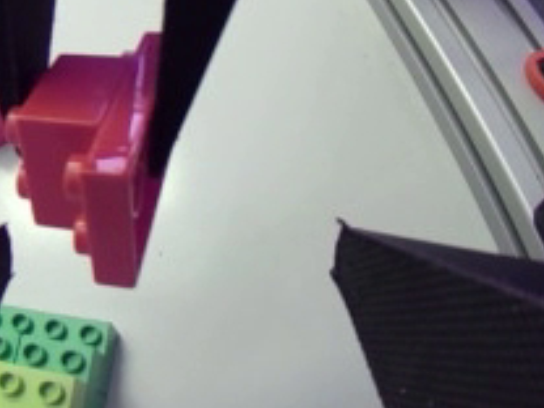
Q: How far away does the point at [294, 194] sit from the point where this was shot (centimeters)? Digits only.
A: 30.0
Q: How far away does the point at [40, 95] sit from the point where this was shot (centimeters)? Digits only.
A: 12.2
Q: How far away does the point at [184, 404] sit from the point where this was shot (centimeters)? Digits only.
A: 25.2
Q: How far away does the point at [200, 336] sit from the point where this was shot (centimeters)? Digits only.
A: 26.6
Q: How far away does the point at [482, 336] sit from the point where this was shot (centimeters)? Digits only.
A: 7.5
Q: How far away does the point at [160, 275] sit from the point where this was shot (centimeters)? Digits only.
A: 27.8
